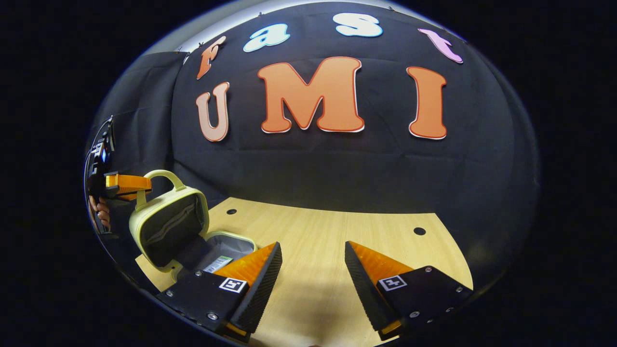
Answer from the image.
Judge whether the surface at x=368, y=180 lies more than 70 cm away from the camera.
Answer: no
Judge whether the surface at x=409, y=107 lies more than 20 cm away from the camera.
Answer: yes
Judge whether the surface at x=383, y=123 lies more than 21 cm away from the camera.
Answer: yes
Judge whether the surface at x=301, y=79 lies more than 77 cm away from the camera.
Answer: no
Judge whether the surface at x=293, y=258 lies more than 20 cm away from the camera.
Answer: yes
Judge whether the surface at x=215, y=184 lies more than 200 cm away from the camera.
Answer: no
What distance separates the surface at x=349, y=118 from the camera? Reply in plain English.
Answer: The surface at x=349, y=118 sits about 42.5 cm away.
